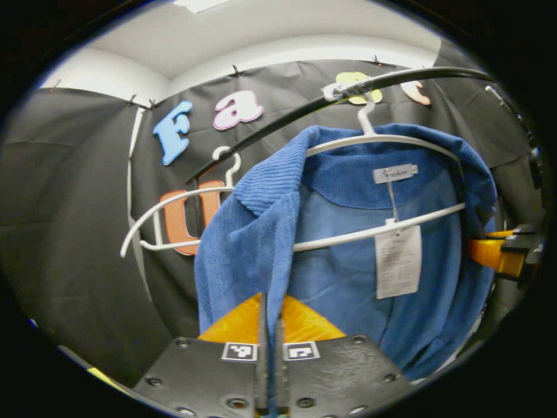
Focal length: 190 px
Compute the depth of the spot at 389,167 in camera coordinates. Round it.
15 centimeters
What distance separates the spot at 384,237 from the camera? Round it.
15 centimeters
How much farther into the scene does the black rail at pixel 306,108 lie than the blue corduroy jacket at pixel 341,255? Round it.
4 centimeters
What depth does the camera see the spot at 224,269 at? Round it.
14 centimeters
